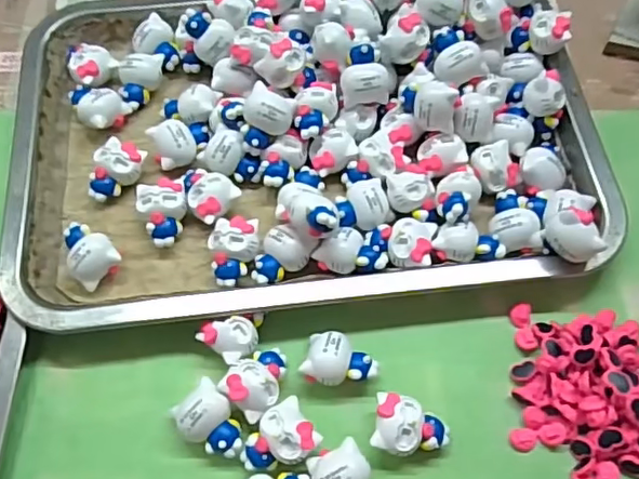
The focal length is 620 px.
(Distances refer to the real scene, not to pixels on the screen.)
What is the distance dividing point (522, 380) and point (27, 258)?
0.248m

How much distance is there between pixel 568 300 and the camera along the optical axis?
0.311 m

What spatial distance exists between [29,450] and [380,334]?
173 millimetres

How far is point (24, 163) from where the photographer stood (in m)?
0.331

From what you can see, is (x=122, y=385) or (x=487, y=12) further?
(x=487, y=12)

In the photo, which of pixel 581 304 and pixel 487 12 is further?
pixel 487 12

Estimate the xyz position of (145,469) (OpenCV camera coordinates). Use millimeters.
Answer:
(-80, 105, 282)

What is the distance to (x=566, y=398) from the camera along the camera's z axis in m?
0.281

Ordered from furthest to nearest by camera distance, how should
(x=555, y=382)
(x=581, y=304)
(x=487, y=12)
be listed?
(x=487, y=12), (x=581, y=304), (x=555, y=382)

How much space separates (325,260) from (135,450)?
12.6 centimetres

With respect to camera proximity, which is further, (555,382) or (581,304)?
(581,304)

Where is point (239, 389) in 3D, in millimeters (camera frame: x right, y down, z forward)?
(-36, 67, 274)

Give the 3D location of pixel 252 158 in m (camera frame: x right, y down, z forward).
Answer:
(-0.036, -0.044, 0.336)

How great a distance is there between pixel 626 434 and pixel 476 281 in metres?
0.093

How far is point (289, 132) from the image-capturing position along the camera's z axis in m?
0.334

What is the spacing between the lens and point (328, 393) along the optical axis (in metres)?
0.294

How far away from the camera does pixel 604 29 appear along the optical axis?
1.289 ft

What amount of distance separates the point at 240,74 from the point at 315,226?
115 mm

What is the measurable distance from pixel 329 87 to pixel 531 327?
164mm

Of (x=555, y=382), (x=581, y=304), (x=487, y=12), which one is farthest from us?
(x=487, y=12)

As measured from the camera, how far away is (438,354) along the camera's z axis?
301 millimetres

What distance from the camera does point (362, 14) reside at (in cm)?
34.6

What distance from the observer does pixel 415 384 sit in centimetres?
29.3
